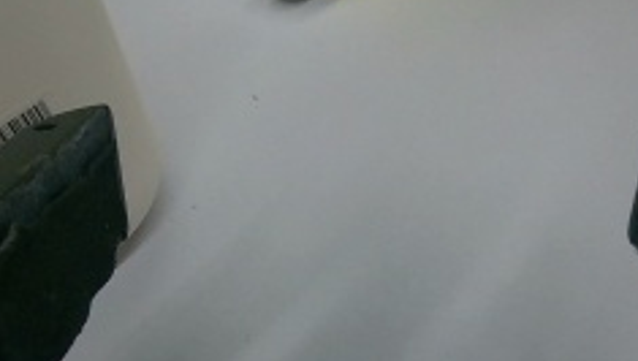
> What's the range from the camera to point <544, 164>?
About 17.9 centimetres.
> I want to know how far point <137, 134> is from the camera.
I'd say 17.7 centimetres.
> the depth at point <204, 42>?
Looks like 25.8 centimetres.
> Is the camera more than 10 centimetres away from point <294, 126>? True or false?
True.
